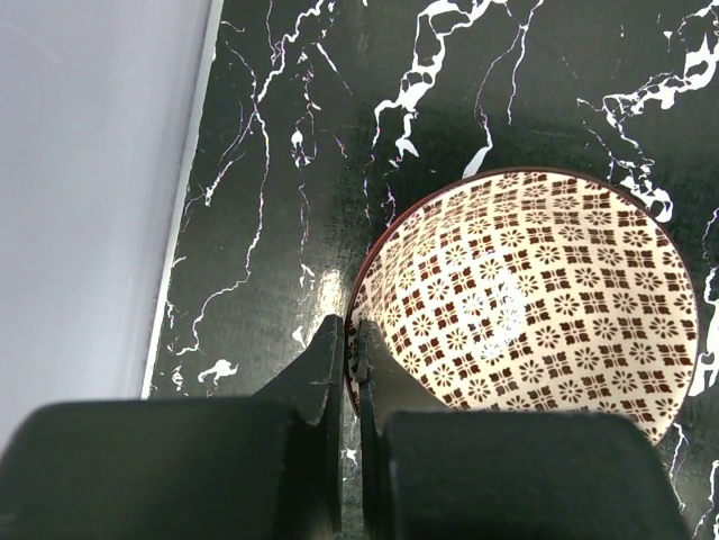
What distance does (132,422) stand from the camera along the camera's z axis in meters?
0.03

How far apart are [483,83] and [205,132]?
0.486 feet

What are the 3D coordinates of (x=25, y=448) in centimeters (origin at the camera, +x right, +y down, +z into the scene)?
(-2.4, 1.3, 3.1)

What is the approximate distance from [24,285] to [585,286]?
0.23 meters

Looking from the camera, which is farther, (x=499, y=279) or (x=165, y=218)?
(x=165, y=218)

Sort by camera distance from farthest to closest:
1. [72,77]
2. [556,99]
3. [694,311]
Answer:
[556,99] → [72,77] → [694,311]

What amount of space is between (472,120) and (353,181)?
0.226 feet

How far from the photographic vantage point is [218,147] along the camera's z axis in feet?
0.77

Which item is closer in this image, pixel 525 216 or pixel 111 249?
pixel 525 216

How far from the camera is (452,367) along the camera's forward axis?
0.20m

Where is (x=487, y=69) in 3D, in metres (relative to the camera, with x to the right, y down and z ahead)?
(0.065, -0.105, 0.223)

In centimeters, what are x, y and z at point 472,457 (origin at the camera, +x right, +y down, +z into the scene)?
(1.0, 1.7, 4.0)

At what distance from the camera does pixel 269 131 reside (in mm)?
231

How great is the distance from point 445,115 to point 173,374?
0.20m

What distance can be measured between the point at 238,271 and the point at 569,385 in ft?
0.56

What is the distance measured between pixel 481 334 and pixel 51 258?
0.20 metres

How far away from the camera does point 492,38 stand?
8.74 inches

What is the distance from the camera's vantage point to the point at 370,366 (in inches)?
3.99

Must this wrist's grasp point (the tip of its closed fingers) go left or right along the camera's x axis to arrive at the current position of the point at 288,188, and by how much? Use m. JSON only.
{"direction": "left", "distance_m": 0.037}

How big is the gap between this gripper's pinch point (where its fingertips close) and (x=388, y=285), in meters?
0.04

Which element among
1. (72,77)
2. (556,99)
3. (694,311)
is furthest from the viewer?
(556,99)

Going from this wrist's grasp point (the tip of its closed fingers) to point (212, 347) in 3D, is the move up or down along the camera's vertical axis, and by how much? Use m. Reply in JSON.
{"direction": "down", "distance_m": 0.021}

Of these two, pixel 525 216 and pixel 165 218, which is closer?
pixel 525 216

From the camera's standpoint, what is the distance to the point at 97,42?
18.5 cm

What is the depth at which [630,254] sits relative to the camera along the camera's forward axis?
168 mm

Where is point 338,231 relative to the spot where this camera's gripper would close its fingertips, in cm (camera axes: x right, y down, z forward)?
(-1.0, -4.2, 8.3)

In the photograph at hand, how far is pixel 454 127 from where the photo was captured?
8.89 inches
